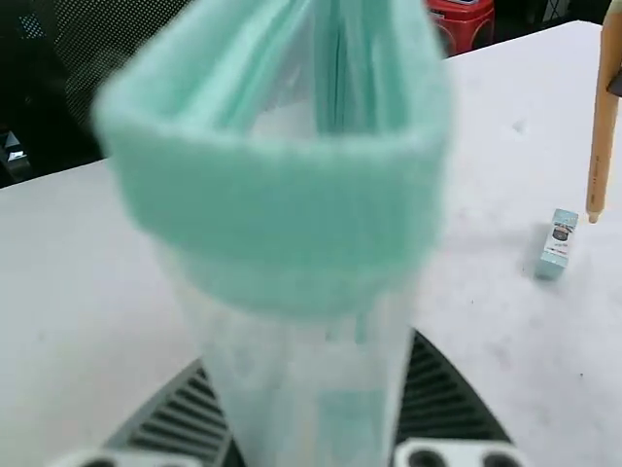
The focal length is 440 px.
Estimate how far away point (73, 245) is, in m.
0.35
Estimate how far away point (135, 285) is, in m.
0.31
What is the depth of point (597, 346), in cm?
23.9
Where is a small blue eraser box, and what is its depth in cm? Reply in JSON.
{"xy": [558, 245], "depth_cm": 28.6}
